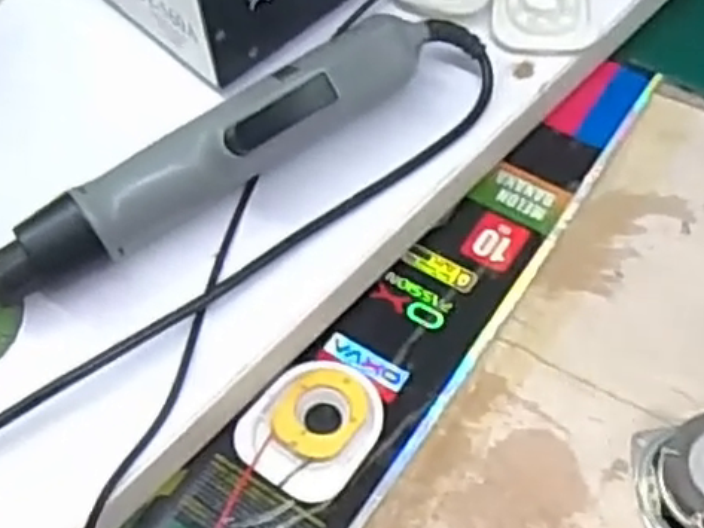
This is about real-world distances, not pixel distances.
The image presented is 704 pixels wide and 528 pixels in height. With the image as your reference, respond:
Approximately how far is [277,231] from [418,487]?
12.3 centimetres

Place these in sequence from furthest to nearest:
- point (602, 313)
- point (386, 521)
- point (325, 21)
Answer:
1. point (325, 21)
2. point (602, 313)
3. point (386, 521)

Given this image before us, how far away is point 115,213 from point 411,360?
13.5cm

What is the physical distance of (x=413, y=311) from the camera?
40.3 cm

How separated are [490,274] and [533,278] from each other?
1.9cm

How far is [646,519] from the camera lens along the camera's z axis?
13.60 inches

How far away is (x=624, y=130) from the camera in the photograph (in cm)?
44.4

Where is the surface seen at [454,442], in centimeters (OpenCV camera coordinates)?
(4.1, 7.2, 36.8)

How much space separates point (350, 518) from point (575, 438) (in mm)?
96

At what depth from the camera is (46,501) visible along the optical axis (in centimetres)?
32.7

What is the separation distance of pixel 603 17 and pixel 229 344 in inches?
9.35

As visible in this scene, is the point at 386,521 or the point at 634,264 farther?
the point at 634,264

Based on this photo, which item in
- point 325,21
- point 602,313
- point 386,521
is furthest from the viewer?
point 325,21

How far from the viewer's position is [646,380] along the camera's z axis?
38.2cm

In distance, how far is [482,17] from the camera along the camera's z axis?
17.60 inches

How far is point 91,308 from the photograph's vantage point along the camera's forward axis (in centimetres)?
38.7

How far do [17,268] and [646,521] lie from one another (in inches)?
10.19

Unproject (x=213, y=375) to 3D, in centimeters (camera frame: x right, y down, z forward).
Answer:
(-5.4, 4.3, 35.5)

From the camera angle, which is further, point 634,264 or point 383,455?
point 634,264

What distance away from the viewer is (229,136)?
14.38 inches

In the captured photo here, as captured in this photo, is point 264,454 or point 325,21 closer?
point 264,454

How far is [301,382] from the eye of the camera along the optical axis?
1.223 ft

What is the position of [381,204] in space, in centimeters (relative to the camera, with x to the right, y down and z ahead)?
(1.3, -2.5, 40.2)
